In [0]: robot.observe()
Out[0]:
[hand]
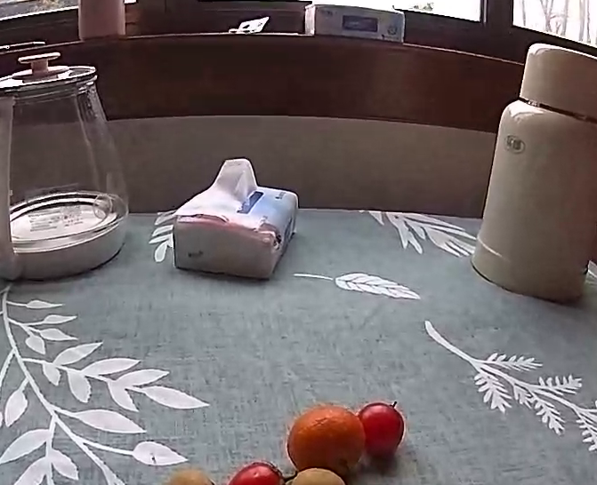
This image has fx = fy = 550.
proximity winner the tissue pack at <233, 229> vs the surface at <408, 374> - the surface at <408, 374>
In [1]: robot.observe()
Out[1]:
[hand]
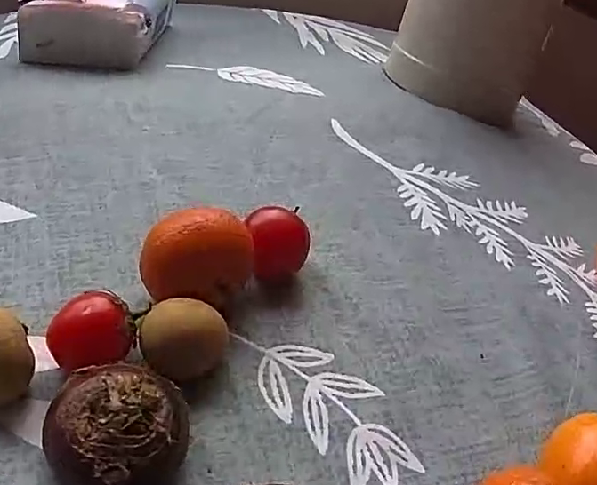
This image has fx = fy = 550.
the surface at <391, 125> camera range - 14.4 inches
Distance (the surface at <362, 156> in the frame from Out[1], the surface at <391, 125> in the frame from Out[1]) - 2.5 inches
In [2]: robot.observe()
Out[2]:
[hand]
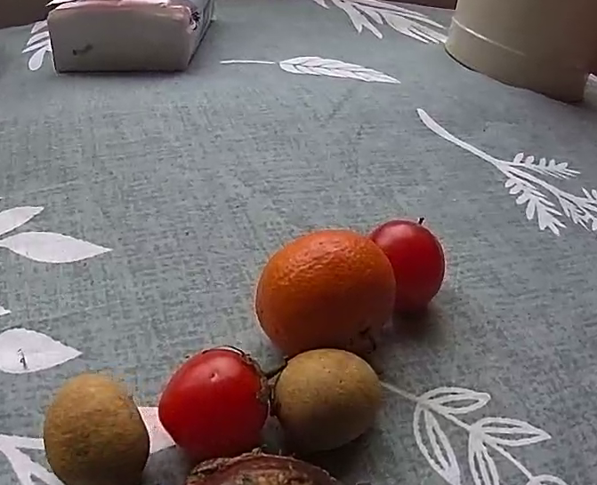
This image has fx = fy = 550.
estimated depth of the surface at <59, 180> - 8.7 inches
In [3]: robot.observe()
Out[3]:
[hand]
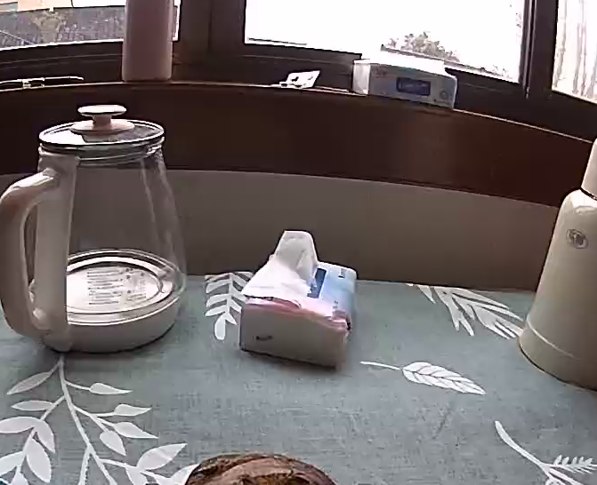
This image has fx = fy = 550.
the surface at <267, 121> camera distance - 27.6 inches
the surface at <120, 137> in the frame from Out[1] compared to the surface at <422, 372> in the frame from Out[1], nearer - the surface at <422, 372> in the frame from Out[1]
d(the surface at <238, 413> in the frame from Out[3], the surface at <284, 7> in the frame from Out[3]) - 26.2 inches
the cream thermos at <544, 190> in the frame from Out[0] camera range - 19.0 inches
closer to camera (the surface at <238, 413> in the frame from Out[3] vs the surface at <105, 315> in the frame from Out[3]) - the surface at <238, 413> in the frame from Out[3]
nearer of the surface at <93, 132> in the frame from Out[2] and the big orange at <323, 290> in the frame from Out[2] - the big orange at <323, 290> in the frame from Out[2]
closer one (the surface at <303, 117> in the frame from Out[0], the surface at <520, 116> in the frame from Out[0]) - the surface at <520, 116> in the frame from Out[0]
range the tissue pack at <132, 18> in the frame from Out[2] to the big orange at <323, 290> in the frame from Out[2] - 10.0 inches
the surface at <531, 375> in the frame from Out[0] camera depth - 14.5 inches
